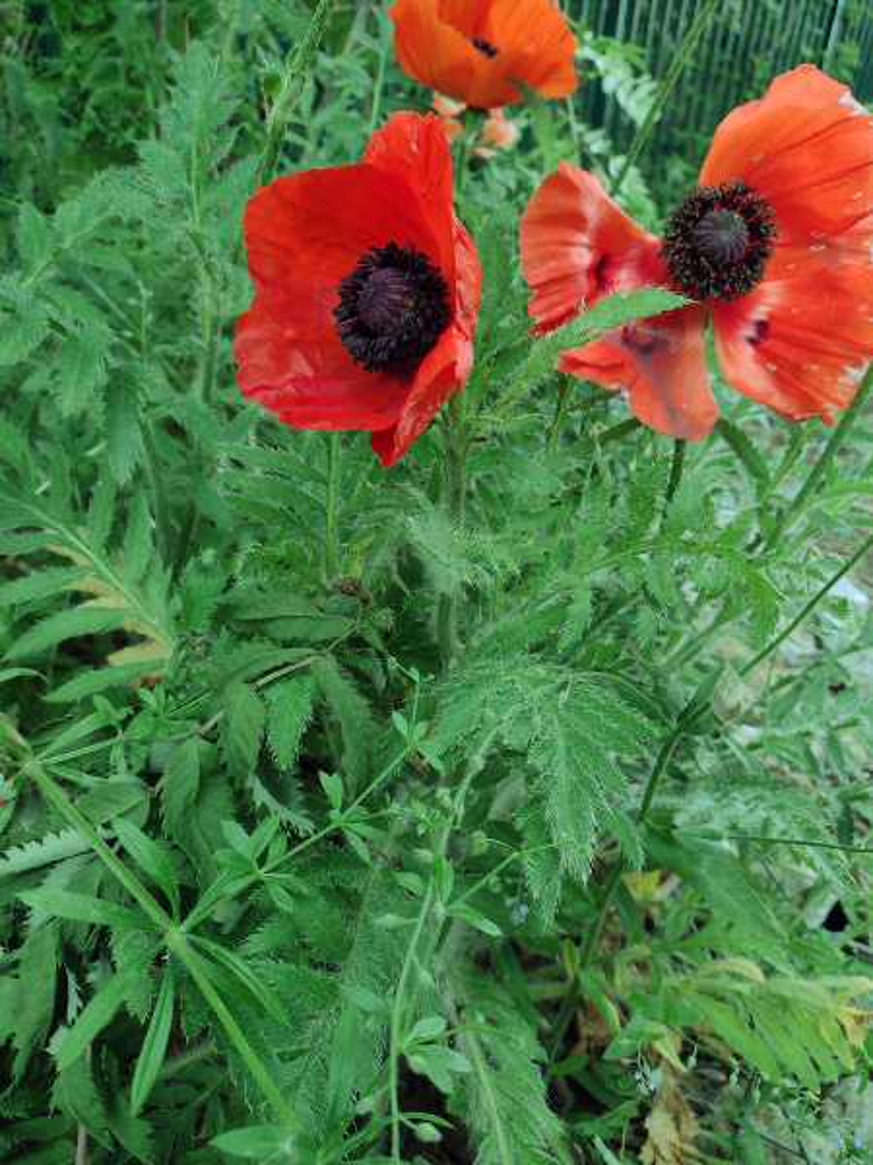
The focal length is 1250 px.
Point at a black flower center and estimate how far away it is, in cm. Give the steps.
Pixel: (392, 307)
Edge pixels: (373, 371), (410, 243)
Size in the image = sqrt((410 - 373)^2 + (371 - 243)^2) = 133 px
Physical size: about 4.8 cm
Distance = focal length * physical size / size in the image = 1250 * 4.8 / 133 = 45.1 cm
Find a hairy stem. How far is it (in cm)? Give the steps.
Pixel: (454, 519)
Edge pixels: (447, 661), (458, 395)
Size in the image = sqrt((458 - 447)^2 + (661 - 395)^2) = 266 px
Physical size: about 9.2 cm
Distance = focal length * physical size / size in the image = 1250 * 9.2 / 266 = 43.2 cm
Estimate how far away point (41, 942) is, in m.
0.397
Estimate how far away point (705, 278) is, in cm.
53.1
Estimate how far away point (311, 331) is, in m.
0.475
